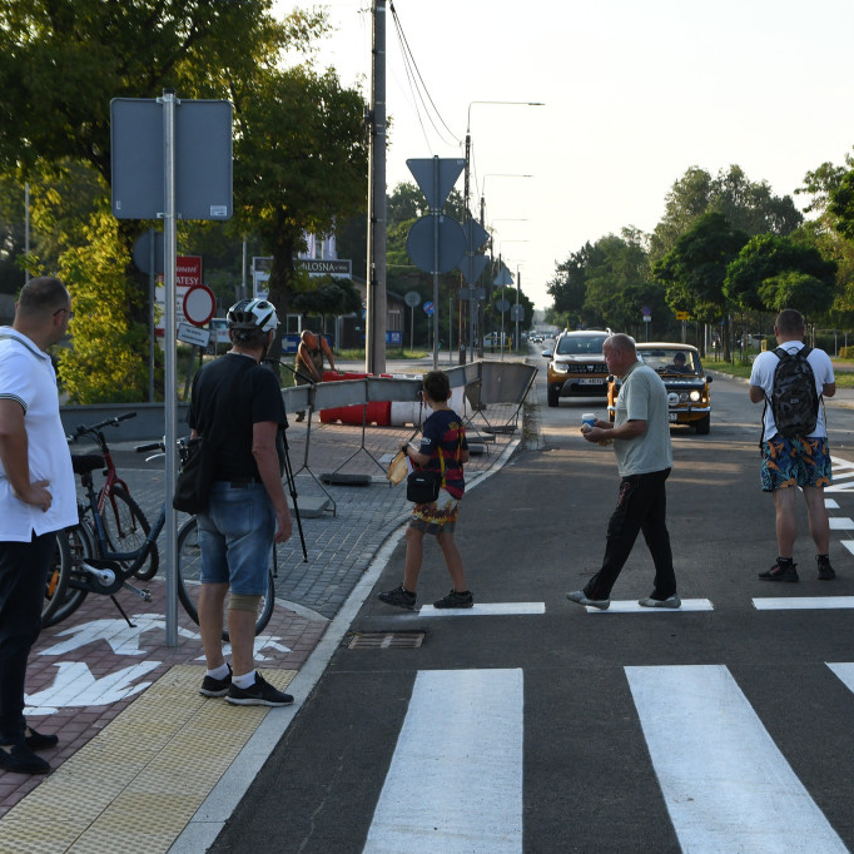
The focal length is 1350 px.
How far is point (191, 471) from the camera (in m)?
5.754
